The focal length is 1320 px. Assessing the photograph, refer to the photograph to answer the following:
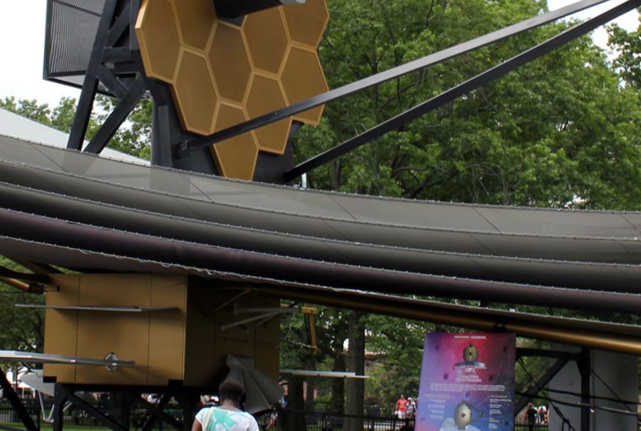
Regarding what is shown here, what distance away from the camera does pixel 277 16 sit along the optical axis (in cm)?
2319

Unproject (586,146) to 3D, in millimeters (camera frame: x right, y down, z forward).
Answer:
(7520, -1969, 37903)

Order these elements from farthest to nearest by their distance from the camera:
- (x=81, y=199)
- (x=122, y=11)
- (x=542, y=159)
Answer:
(x=542, y=159) → (x=122, y=11) → (x=81, y=199)

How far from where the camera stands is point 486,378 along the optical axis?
17484mm

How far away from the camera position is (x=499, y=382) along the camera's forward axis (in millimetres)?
17387

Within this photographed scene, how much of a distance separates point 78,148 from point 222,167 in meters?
2.38

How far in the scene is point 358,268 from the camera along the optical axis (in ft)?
57.7

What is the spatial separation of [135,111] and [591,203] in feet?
47.3

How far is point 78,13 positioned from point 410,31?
1467 centimetres

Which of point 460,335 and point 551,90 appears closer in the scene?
point 460,335

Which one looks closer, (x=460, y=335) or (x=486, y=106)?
(x=460, y=335)

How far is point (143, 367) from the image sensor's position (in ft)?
64.8

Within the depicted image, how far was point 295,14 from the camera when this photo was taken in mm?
23784

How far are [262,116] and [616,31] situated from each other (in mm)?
32425

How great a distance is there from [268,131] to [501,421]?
7.97 metres

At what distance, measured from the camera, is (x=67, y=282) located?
2030 centimetres

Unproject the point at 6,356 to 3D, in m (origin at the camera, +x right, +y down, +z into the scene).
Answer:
(-4.34, 1.95, 18.20)

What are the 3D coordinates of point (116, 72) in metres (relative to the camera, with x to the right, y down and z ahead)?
(-3.35, -2.34, 21.46)

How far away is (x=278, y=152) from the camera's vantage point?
23.8 meters

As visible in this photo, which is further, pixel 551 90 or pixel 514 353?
pixel 551 90

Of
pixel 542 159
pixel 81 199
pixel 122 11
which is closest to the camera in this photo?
pixel 81 199

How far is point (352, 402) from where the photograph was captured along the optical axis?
37.0 meters

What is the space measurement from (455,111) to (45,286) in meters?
18.2
